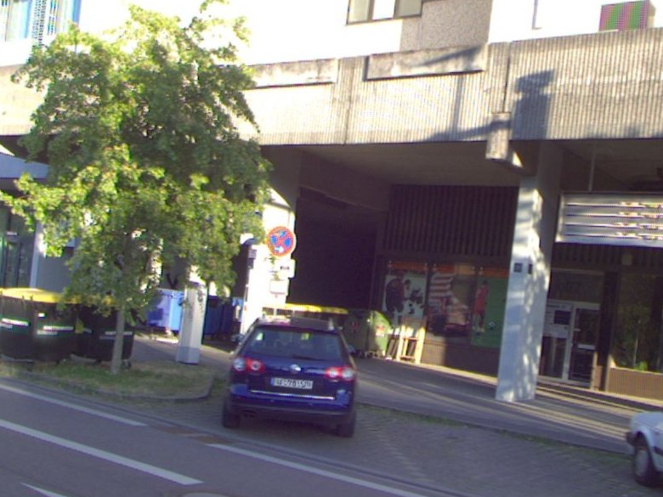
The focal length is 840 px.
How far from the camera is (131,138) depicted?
14047mm

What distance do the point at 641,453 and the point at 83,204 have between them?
893cm

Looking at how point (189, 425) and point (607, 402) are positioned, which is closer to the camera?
point (189, 425)

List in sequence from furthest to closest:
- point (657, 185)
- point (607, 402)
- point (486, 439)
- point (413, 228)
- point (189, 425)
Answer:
point (413, 228) → point (657, 185) → point (607, 402) → point (486, 439) → point (189, 425)

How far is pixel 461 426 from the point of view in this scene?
13172mm

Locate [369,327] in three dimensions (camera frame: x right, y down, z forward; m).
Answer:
(1.12, 2.22, 24.12)

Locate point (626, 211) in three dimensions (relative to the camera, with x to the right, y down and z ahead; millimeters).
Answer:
(5662, -686, 16103)

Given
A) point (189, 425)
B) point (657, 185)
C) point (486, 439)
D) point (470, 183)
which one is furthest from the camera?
point (470, 183)

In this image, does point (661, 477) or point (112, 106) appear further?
point (112, 106)

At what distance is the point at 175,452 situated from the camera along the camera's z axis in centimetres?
890

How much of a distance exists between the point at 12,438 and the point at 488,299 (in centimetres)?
1679

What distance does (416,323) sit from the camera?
81.0 feet

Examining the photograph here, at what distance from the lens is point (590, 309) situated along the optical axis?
73.8ft

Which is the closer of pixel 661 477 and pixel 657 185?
pixel 661 477

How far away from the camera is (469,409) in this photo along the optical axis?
581 inches

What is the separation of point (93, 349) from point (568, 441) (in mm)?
8437

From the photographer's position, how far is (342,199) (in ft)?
79.1

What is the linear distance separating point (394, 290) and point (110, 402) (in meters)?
14.0

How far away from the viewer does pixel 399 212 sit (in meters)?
25.5

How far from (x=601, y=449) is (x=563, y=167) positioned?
757cm

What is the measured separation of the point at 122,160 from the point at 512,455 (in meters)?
7.24

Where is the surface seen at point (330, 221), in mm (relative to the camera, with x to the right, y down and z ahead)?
(-22, -945, 32045)

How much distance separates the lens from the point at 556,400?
17.7 m
